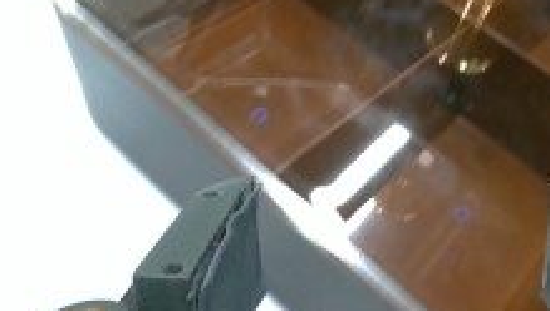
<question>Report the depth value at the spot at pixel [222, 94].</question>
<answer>253 mm</answer>
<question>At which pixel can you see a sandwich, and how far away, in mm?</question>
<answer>I can't see the sandwich here.</answer>
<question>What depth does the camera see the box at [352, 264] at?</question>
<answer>140 mm</answer>
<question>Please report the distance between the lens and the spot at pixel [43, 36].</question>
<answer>271 mm</answer>
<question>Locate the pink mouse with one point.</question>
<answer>I'd need a view that shows the pink mouse, and this one doesn't.</answer>
